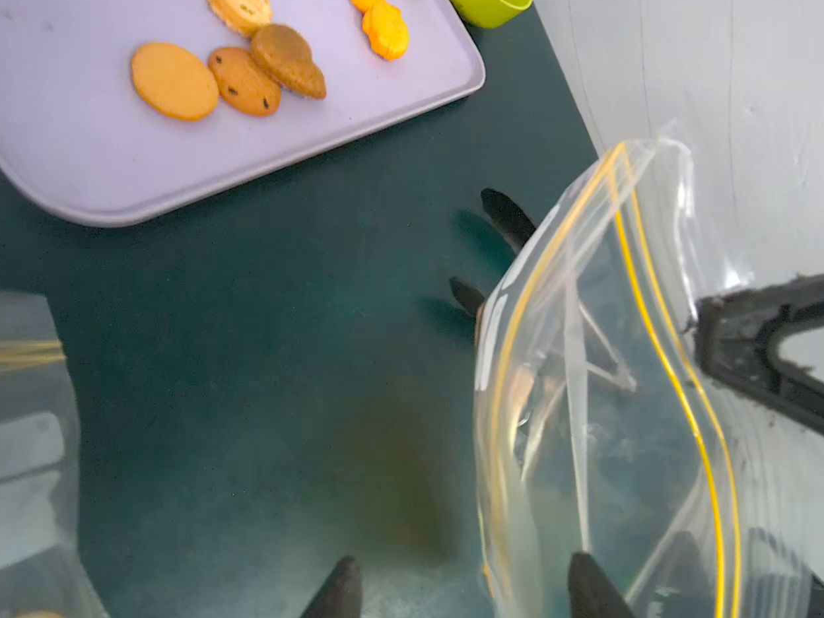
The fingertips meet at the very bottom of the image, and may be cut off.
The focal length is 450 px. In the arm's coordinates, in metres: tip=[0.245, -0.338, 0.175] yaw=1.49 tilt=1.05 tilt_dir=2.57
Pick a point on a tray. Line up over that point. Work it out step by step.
Tray: at (24, 31)
Going straight down, the gripper lands at: (248, 562)
Offset right in the picture ~ -0.141 m
Offset up in the picture ~ 0.218 m
Picture right, in the arm's axes = (cos(yaw), sin(yaw)) = (cos(1.49), sin(1.49)) = (0.081, 0.997)
Picture up, in the arm's axes = (-sin(yaw), cos(yaw)) = (-0.997, 0.081)
Move = offset right * picture right + offset up * picture up = -0.141 * (0.081, 0.997) + 0.218 * (-0.997, 0.081) = (-0.229, -0.123) m
Goal = tip + move = (0.245, -0.338) + (-0.229, -0.123) = (0.016, -0.461) m
Length of the move = sqrt((-0.229)**2 + (-0.123)**2) = 0.260 m
Lined up already (within 0.02 m)? 0.260 >= 0.02, so no
